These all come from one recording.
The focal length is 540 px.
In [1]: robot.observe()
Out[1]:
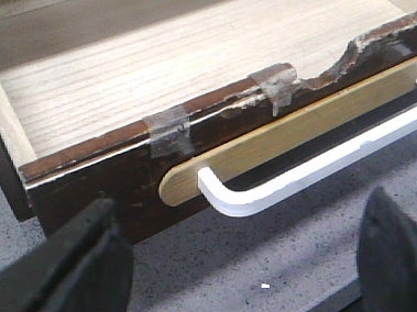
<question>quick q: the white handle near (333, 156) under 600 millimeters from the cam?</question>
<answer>Yes</answer>
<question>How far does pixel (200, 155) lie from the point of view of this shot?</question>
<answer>266 millimeters</answer>
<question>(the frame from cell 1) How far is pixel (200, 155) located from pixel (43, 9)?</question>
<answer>233 millimeters</answer>
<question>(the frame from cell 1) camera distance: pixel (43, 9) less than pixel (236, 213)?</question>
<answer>No</answer>
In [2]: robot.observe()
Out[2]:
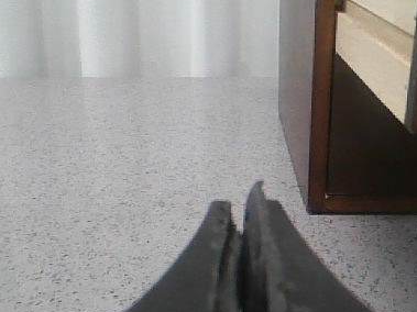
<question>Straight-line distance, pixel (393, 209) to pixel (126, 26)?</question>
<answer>514 millimeters</answer>
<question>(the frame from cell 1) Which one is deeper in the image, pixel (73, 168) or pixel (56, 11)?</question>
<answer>Pixel (56, 11)</answer>
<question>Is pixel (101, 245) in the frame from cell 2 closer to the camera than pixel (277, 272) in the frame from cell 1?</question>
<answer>Yes</answer>
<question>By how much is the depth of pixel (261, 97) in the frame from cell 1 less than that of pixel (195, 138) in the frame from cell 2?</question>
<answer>268 millimeters</answer>
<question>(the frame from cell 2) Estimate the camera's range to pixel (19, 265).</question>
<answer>329 millimeters</answer>
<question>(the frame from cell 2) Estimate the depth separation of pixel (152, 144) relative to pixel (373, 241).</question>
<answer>182 millimeters</answer>
